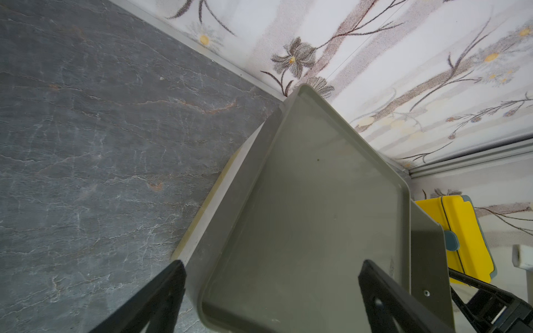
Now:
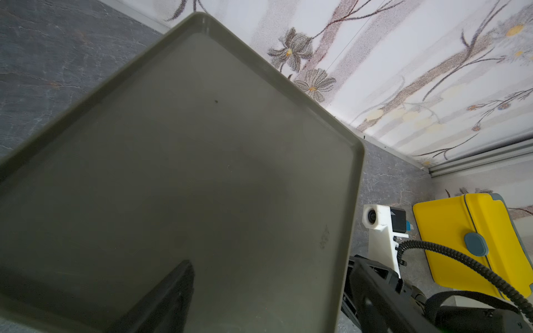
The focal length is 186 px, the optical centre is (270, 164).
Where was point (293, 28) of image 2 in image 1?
[298, 38]
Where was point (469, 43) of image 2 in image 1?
[453, 65]
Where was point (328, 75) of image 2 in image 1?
[327, 83]
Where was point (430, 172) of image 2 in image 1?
[410, 174]
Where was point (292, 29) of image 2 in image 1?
[298, 38]
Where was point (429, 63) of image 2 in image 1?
[419, 79]
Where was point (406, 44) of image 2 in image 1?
[400, 61]
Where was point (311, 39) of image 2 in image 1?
[314, 49]
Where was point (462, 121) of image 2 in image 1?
[441, 130]
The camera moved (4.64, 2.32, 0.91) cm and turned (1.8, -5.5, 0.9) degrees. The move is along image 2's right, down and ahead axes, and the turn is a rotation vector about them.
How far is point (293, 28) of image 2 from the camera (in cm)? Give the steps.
Same point in image 1: (298, 38)
Lens distortion: small, but non-square pixels can throw off triangulation
Estimated depth ~ 37.7 cm
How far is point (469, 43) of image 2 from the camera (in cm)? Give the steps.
Same point in image 1: (453, 65)
Lens distortion: small, but non-square pixels can throw off triangulation
Estimated depth ~ 36.2 cm
